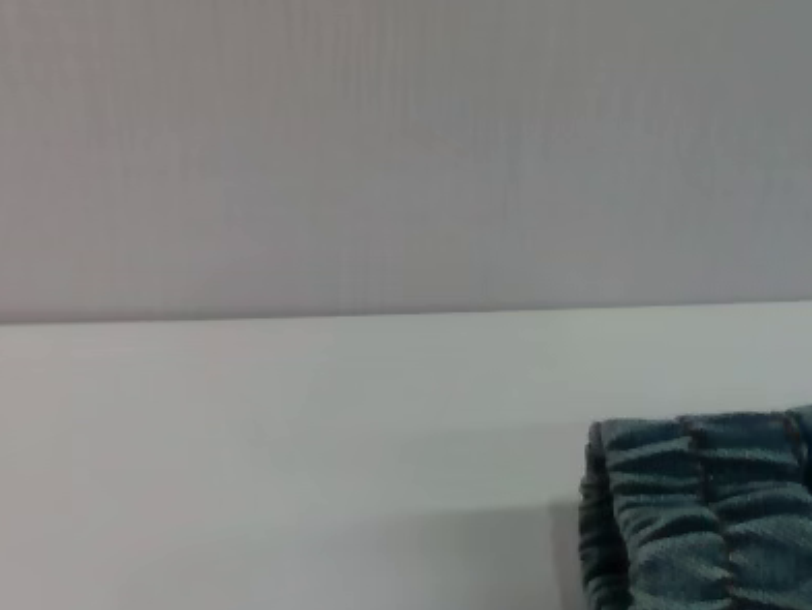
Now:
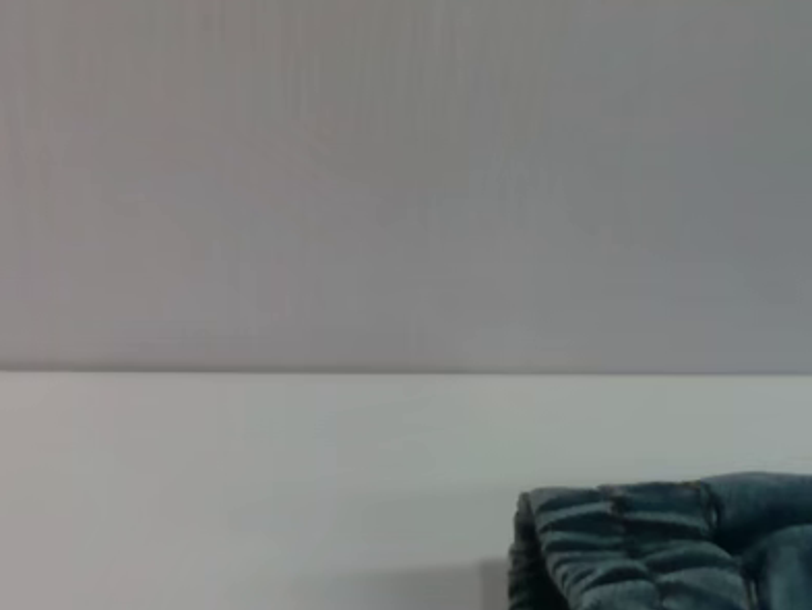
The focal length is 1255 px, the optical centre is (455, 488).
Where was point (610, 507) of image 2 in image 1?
[687, 444]
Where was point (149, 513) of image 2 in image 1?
[202, 465]
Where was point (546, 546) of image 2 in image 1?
[614, 487]
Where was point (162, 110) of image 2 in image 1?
[192, 33]
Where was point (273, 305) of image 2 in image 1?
[323, 238]
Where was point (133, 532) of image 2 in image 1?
[185, 485]
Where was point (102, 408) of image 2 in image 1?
[150, 355]
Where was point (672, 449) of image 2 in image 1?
[755, 375]
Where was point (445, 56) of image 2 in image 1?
out of view
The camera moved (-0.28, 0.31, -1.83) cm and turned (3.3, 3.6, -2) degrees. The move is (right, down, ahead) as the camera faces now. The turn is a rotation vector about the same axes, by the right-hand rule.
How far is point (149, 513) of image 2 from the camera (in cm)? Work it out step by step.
In image 1: (202, 465)
Lens distortion: small
Corrected for the turn = (202, 465) rotated by (-3.3, -3.6, 2) degrees = (118, 527)
Disparity in x = 118 - 149 = -31 px
Pixels from centre = 118 - 455 = -337 px
Depth = (focal length × move right - pixels from centre × move ahead) / disparity = (1255 × (-0.28) - (-337) × (-1.83)) / (-31) = (-351.4 - 616.71) / (-31) = -968.11 / (-31) = 31.2 cm
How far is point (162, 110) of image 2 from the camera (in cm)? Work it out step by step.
In image 1: (192, 33)
Lens distortion: small
Corrected for the turn = (192, 33) rotated by (-3.3, -3.6, 2) degrees = (129, 97)
Disparity in x = 129 - 162 = -33 px
Pixels from centre = 129 - 455 = -326 px
Depth = (focal length × move right - pixels from centre × move ahead) / disparity = (1255 × (-0.28) - (-326) × (-1.83)) / (-33) = (-351.4 - 596.58) / (-33) = -947.98 / (-33) = 28.7 cm
